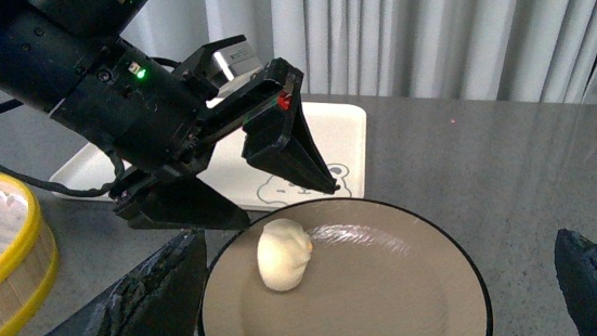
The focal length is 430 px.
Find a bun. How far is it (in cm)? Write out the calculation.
Location: (284, 255)
Opposite edges: (274, 290), (291, 221)
Span in pixels = sqrt((291 - 274)^2 + (290 - 221)^2) = 71 px
True span ≈ 5.9 cm
Distance = focal length * true span / span in pixels = 430 * 5.9 / 71 = 35.7 cm
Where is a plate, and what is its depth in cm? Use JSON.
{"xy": [368, 323], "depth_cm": 34.4}
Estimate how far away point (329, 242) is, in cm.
41.4
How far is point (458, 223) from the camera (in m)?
0.465
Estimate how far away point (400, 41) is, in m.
0.721
